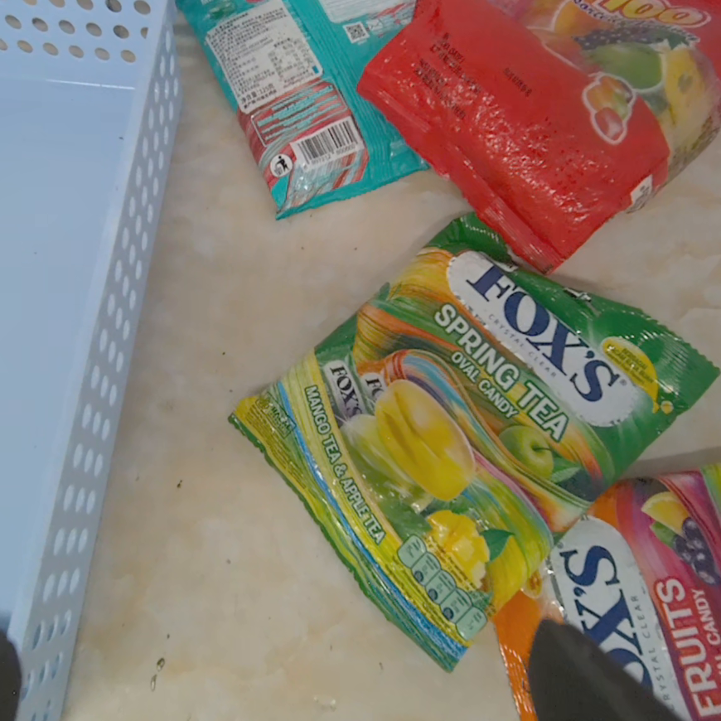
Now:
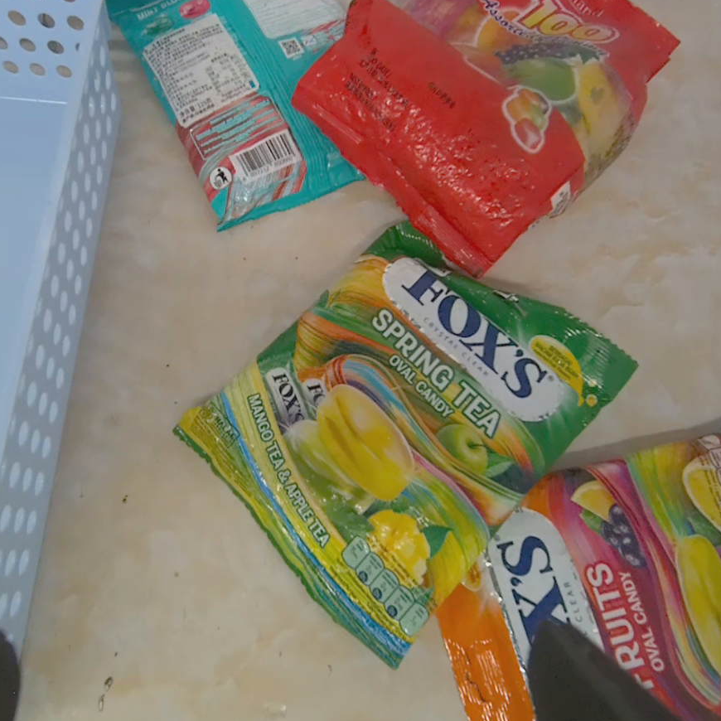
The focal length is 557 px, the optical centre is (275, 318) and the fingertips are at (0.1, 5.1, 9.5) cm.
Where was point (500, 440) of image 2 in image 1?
[568, 444]
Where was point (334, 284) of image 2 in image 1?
[395, 277]
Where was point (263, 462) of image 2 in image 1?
[319, 455]
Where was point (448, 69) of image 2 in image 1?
[525, 54]
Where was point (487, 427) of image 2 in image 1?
[553, 431]
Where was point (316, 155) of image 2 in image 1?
[378, 143]
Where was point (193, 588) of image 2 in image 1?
[245, 577]
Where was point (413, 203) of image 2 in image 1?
[481, 195]
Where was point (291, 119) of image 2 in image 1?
[354, 106]
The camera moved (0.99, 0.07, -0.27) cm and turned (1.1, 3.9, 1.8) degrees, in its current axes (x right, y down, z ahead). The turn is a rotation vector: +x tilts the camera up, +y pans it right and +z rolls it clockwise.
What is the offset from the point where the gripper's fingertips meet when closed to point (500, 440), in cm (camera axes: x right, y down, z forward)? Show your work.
Same point in image 1: (568, 444)
Lens distortion: small
With the camera's turn undone = (568, 444) rotated by (-1.1, -3.9, -1.8) degrees = (526, 443)
Shift in x = 526 - 500 = 26 px
Pixels from centre = 526 - 275 = 251 px
Depth = (focal length * move right - pixels from centre * move ahead) / shift = (557 * 0.99 - 251 * (-0.27)) / 26 = (551.43 - (-67.77)) / 26 = 619.2 / 26 = 23.8 cm
Right of the camera ≈ 9.6 cm
Down from the camera ≈ 4.8 cm
Offset = (right, down, depth) - fingertips = (9.6, 4.8, 23.8) - (0.1, 5.1, 9.5) = (9.5, -0.3, 14.3) cm
Between the fingers? no
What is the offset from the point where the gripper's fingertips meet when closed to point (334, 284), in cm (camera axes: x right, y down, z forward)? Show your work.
Same point in image 1: (395, 277)
Lens distortion: small
With the camera's turn undone = (395, 277) rotated by (-1.1, -3.9, -1.8) degrees = (355, 285)
Shift in x = 355 - 334 = 21 px
Pixels from centre = 355 - 275 = 80 px
Depth = (focal length * move right - pixels from centre * move ahead) / shift = (557 * 0.99 - 80 * (-0.27)) / 21 = (551.43 - (-21.6)) / 21 = 573.03 / 21 = 27.3 cm
Right of the camera = (x - centre x) * depth / focal length = (334 - 275) * 27.3 / 557 = 2.9 cm
Down from the camera = (y - centre y) * depth / focal length = (284 - 318) * 27.3 / 557 = -1.7 cm
Offset = (right, down, depth) - fingertips = (2.9, -1.7, 27.3) - (0.1, 5.1, 9.5) = (2.8, -6.8, 17.8) cm
Between the fingers? no
